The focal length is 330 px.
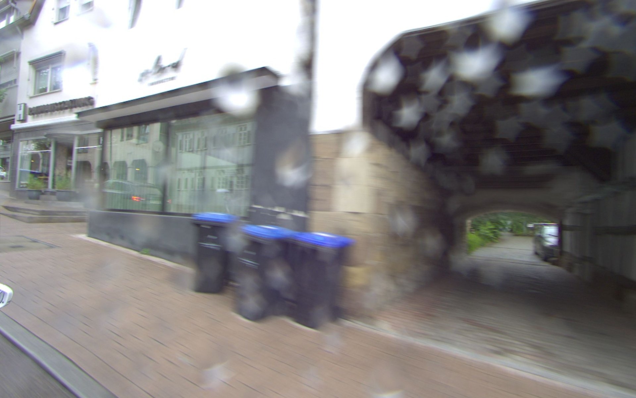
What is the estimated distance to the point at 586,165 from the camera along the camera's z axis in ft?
26.9

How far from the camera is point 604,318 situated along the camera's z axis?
5781 millimetres

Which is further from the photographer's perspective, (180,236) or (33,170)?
(33,170)

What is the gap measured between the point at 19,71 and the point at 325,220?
1811 cm

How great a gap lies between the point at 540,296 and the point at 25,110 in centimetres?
1965

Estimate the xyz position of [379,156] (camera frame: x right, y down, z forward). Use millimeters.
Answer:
(880, -728, 4797)

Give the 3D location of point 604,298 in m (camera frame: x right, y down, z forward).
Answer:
(6.30, 1.93, 7.23)

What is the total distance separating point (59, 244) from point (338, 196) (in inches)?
231

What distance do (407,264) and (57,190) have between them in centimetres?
1249

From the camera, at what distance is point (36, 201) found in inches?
497

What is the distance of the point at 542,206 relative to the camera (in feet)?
90.5

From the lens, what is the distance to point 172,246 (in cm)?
596

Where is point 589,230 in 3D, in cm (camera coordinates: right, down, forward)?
(754, 61, 914)

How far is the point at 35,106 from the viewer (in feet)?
45.5

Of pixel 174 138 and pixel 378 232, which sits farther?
pixel 174 138

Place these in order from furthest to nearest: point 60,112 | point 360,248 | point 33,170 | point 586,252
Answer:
point 33,170, point 60,112, point 586,252, point 360,248

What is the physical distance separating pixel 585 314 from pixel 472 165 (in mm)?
6523

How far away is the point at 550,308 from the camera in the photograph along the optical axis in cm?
612

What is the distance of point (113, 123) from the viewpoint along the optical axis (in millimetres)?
7100

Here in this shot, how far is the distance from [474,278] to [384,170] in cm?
566

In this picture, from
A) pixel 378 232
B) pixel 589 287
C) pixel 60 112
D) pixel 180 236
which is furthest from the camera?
pixel 60 112

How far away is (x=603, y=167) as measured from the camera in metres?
7.44

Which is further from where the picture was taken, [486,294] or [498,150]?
[498,150]
